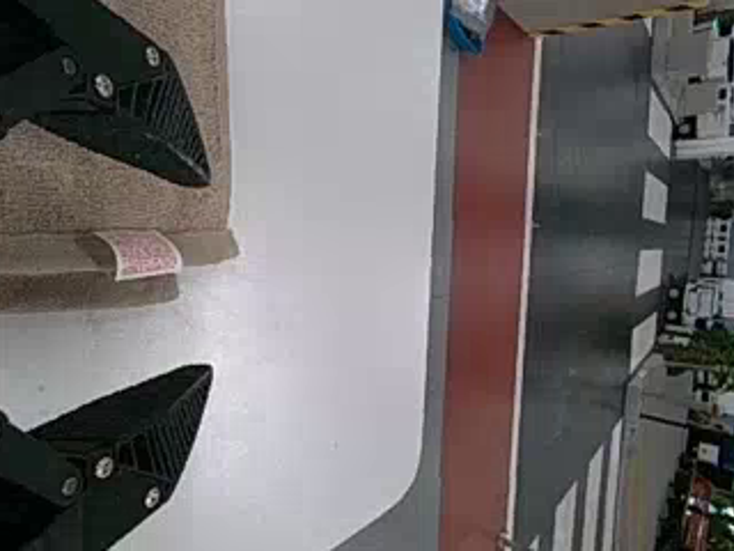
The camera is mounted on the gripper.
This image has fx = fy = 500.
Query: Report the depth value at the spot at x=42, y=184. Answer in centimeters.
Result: 18.1
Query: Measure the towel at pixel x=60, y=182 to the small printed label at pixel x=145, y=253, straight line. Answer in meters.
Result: 0.038
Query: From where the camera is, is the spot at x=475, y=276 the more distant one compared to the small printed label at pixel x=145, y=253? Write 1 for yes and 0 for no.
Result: 1
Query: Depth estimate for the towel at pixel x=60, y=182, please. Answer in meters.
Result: 0.186
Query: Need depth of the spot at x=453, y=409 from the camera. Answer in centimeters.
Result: 222.0
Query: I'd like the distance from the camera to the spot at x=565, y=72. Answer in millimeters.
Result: 3097
